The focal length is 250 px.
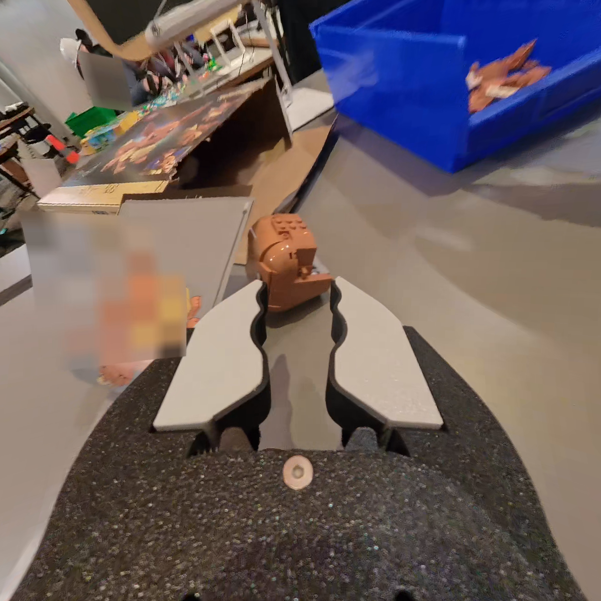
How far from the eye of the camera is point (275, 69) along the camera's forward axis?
1614mm

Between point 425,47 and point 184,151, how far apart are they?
9.46 inches

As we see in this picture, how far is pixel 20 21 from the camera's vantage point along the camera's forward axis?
4.51 m

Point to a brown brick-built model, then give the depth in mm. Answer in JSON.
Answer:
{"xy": [286, 263], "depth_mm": 169}

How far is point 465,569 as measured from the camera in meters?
0.04

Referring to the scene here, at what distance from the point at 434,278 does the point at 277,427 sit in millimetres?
155

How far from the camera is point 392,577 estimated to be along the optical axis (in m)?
0.04

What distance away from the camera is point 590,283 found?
0.15m

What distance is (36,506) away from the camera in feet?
0.61

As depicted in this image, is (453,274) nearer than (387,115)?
Yes

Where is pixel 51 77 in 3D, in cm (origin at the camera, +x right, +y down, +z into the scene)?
(-490.1, -438.3, 496.3)

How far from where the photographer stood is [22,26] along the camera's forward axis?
453.9cm

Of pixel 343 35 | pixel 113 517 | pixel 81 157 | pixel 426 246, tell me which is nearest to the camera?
pixel 113 517

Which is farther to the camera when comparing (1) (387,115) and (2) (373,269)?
(1) (387,115)

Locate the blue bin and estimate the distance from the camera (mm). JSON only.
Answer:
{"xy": [406, 81], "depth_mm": 228}

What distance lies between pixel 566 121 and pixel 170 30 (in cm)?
49.4

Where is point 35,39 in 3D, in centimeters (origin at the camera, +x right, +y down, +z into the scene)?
(-491.2, -484.3, 467.5)

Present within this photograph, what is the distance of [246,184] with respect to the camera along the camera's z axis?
1.161 feet

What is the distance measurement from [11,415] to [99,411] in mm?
117
